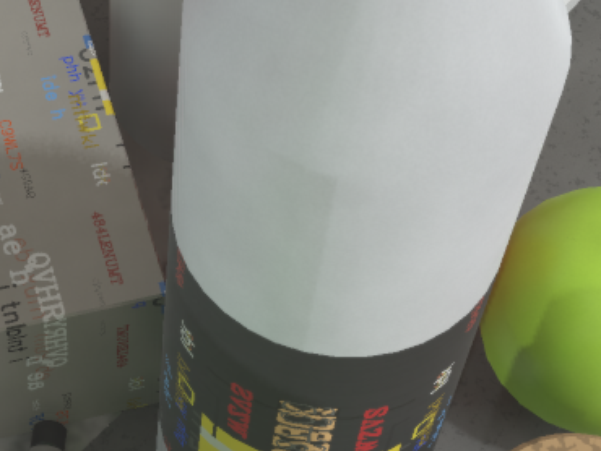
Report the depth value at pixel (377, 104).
about 379 millimeters

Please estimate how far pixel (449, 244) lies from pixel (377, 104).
about 51 millimeters

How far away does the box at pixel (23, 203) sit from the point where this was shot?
about 566 millimeters

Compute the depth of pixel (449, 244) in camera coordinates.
about 417 millimeters

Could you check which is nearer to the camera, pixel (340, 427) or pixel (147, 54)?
pixel (340, 427)

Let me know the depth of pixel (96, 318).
about 553 millimeters

